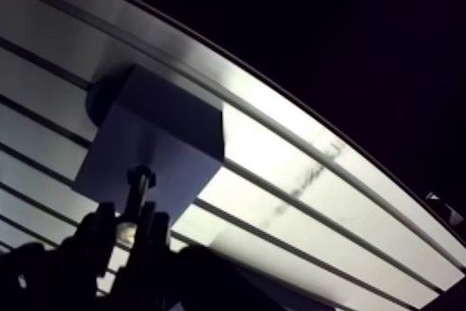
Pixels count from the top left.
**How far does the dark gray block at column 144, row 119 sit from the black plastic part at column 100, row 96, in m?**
0.074m

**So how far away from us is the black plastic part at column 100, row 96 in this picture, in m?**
0.249m

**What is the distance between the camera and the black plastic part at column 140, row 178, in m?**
0.202m

